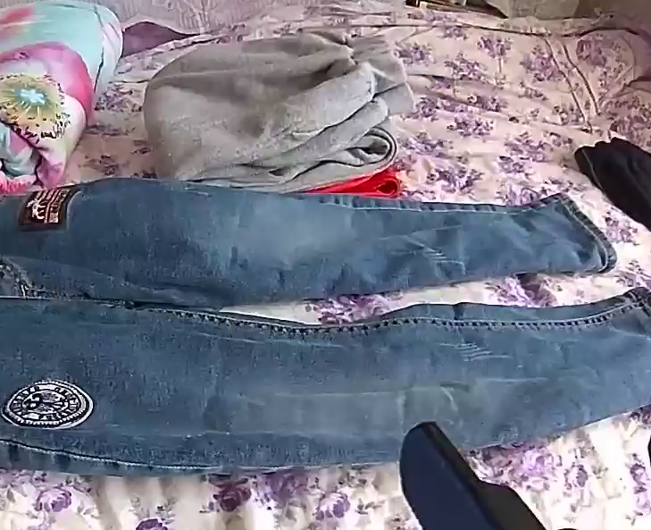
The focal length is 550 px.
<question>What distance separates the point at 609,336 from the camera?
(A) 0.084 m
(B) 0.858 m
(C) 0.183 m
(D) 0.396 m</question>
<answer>D</answer>
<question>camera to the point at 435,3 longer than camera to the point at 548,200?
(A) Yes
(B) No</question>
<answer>A</answer>
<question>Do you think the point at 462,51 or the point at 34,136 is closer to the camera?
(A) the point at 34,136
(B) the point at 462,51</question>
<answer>A</answer>
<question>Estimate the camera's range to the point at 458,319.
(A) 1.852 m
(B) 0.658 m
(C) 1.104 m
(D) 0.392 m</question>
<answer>D</answer>
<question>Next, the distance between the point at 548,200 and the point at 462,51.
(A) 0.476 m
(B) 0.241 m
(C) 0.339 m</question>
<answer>C</answer>
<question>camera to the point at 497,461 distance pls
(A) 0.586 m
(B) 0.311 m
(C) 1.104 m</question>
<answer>B</answer>
